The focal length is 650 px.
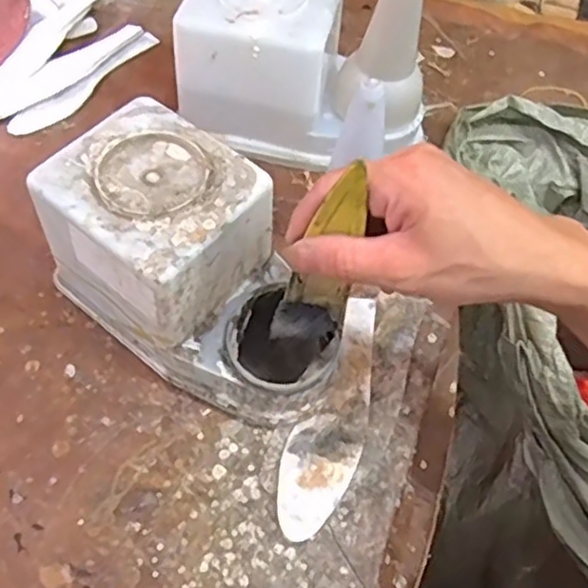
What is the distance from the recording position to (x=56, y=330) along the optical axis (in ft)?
1.453

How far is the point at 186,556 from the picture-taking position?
0.379m

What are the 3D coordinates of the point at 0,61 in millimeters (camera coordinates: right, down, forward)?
(-255, -202, 547)

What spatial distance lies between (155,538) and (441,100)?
43.6cm

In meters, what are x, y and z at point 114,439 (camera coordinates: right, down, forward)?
(-0.111, 0.089, 0.409)

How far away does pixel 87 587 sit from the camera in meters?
0.366

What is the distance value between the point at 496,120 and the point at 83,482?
0.431m

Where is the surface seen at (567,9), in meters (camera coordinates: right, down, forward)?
(0.294, -0.307, 0.688)

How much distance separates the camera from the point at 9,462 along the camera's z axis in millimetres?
397

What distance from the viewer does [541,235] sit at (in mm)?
294

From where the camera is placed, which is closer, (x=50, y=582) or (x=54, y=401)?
(x=50, y=582)

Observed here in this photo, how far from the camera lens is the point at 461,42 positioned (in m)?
0.637

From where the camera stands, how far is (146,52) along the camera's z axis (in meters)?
0.601

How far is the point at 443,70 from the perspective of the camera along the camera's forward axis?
2.023ft

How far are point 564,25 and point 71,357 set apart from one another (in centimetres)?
57.2

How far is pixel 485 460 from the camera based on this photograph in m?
0.643

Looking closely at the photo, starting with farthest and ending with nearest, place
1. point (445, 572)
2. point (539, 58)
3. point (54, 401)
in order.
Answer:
point (445, 572), point (539, 58), point (54, 401)

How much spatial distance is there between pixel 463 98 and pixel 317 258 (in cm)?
35.3

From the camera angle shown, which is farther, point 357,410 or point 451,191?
point 357,410

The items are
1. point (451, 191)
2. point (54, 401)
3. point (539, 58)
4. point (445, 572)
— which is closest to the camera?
point (451, 191)

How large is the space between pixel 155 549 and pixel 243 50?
33.0 centimetres

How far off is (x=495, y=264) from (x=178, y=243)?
0.535ft
